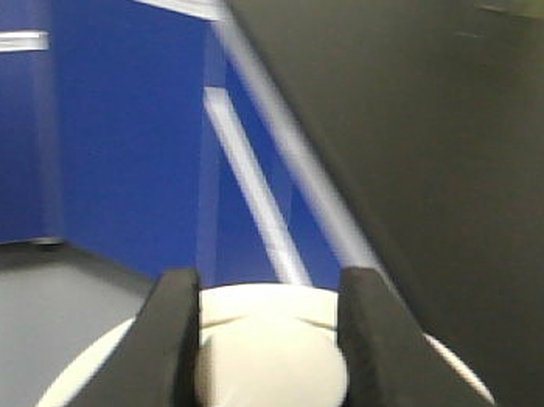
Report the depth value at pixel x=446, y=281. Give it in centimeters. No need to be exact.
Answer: It's 51 cm away.
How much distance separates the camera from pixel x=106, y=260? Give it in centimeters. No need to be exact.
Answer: It's roughly 172 cm from the lens.
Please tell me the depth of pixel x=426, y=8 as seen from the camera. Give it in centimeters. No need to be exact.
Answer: It's roughly 96 cm from the lens.
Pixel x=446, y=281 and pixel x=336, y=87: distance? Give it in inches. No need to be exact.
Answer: Around 12 in, point to point.
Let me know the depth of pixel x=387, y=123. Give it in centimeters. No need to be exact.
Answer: Close to 69 cm.
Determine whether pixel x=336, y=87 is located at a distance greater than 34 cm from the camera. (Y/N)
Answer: Y.
